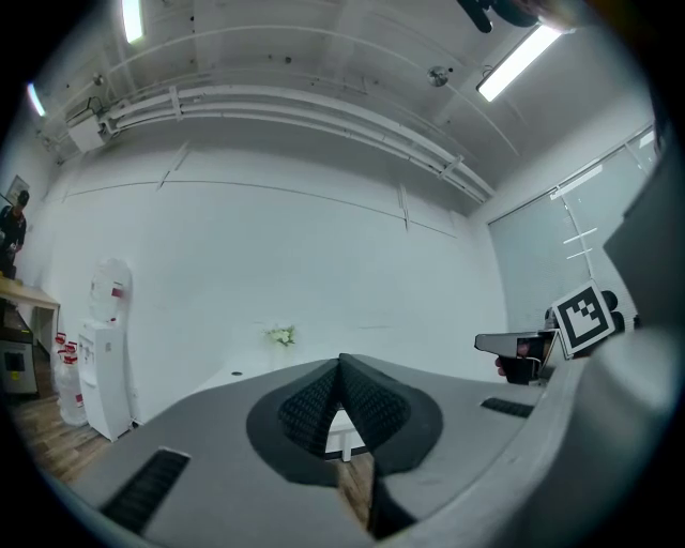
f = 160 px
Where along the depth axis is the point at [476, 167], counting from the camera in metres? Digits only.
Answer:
1.86
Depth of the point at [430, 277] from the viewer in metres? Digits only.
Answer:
1.59
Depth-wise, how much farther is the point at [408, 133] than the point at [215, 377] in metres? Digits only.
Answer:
0.55
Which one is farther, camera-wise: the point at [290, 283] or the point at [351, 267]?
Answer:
point at [351, 267]
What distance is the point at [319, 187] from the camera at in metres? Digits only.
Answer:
1.45
